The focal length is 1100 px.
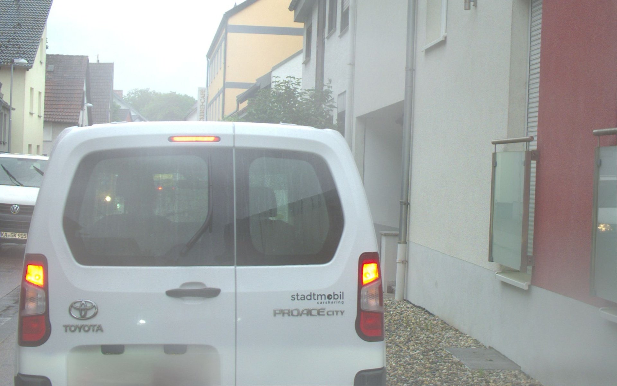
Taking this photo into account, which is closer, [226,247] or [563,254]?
[226,247]

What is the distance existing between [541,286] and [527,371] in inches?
29.9

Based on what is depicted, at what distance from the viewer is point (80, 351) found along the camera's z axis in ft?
16.0

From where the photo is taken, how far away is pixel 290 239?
16.6 feet

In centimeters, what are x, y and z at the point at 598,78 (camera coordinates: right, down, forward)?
(196, -74, 736)

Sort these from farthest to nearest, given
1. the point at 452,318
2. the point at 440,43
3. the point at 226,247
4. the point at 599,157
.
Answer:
the point at 440,43 > the point at 452,318 > the point at 599,157 > the point at 226,247

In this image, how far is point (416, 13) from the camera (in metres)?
14.7

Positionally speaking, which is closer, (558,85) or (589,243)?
(589,243)

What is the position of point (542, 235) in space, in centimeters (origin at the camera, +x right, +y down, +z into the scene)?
(182, 35, 848)

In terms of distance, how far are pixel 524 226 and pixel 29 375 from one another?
5112 mm

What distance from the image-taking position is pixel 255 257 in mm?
5015

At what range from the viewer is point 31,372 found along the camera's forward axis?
16.1 ft

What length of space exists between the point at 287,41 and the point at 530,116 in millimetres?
45475

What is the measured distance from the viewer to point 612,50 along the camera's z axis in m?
7.10

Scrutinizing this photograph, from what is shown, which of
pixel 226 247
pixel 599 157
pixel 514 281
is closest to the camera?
pixel 226 247

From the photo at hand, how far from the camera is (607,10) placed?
7280mm

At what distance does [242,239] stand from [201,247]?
19cm

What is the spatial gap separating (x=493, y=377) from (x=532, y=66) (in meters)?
2.66

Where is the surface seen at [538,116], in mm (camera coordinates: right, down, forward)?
(1967, -614, 9350)

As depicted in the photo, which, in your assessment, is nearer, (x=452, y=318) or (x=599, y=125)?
(x=599, y=125)

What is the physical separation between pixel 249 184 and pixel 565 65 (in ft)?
12.7

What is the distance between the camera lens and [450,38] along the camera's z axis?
13.2 meters

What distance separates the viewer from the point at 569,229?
7.92 m
